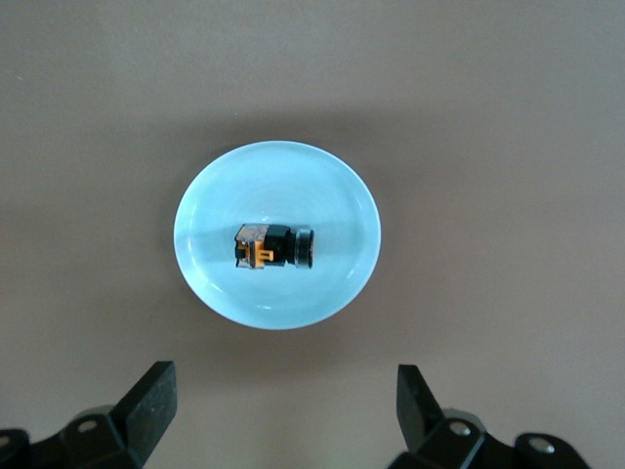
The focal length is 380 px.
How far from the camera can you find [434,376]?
44.9cm

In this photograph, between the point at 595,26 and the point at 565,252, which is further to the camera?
the point at 565,252

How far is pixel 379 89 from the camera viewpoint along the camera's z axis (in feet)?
1.045

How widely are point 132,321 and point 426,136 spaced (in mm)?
337

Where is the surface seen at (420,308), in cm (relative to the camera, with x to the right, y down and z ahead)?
(11.4, 7.8, 40.9)

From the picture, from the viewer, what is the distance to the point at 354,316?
40.4 cm

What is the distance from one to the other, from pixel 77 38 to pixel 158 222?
0.154 m

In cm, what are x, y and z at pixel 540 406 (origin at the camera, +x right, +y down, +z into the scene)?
(29.5, 22.4, 49.0)

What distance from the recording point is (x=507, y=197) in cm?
37.0

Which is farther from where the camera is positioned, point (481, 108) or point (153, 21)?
point (481, 108)

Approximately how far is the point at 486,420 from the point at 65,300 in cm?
51.0

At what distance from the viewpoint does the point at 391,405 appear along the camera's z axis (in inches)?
17.93

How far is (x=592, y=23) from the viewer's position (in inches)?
12.43

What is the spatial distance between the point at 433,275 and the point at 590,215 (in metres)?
0.173

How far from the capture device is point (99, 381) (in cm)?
40.2

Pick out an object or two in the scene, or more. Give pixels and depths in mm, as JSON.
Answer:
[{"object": "blue plate", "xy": [332, 195], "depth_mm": 348}]

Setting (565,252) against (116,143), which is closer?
(116,143)

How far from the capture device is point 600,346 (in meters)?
0.461
